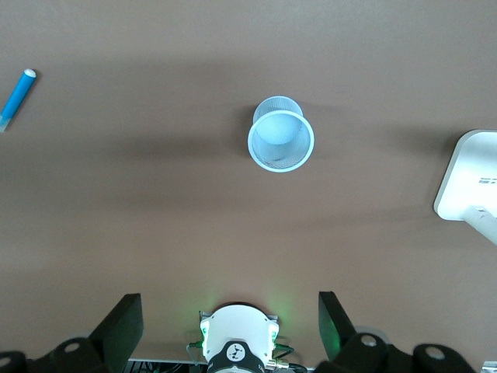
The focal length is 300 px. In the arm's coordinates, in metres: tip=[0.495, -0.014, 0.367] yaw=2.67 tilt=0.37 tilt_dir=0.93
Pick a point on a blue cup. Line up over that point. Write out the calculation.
Blue cup: pixel (281, 139)
Where the gripper would land: (252, 137)
Error right in the image ≈ 0.044 m
Error up in the image ≈ -0.031 m
Image right, in the arm's axes = (cos(yaw), sin(yaw)) = (cos(2.67), sin(2.67)) = (-0.891, 0.454)
Image up, in the arm's axes = (-sin(yaw), cos(yaw)) = (-0.454, -0.891)
Move = error right * image right + error up * image up = 0.044 * (-0.891, 0.454) + (-0.031) * (-0.454, -0.891) = (-0.025, 0.048) m
New position = tip + move = (0.495, -0.014) + (-0.025, 0.048) = (0.470, 0.034) m
Distance to move = sqrt((-0.025)^2 + 0.048^2) = 0.054 m
Lined up to begin with (within 0.02 m)? 0.054 >= 0.02, so no
